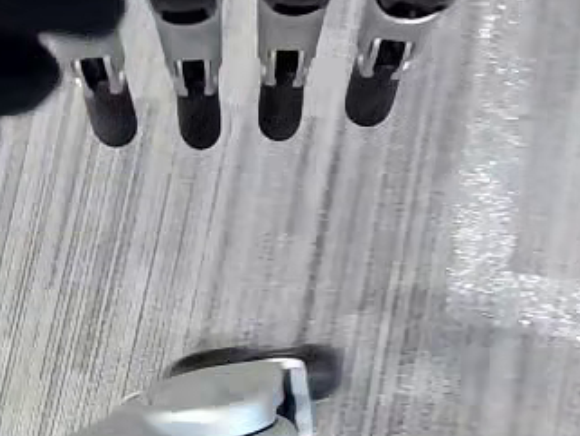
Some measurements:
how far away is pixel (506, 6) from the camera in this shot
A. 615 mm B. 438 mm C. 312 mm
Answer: A.
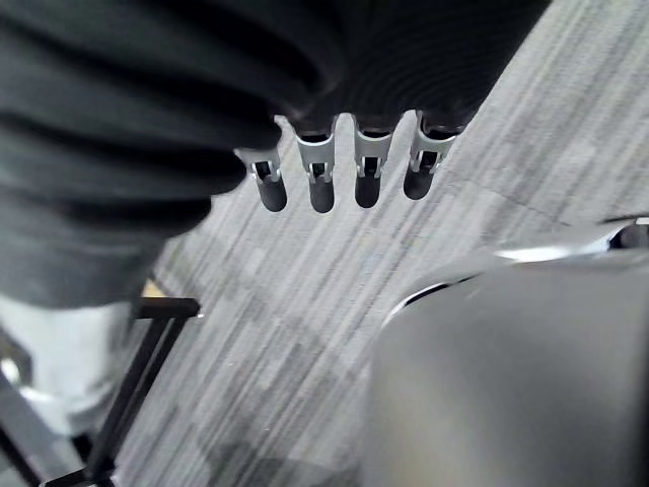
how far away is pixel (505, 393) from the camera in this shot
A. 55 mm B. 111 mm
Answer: B.
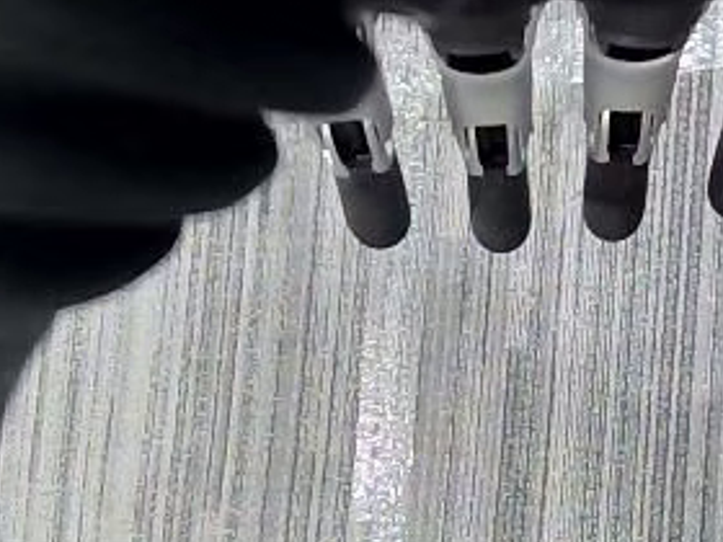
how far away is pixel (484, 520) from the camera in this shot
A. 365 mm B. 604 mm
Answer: B.
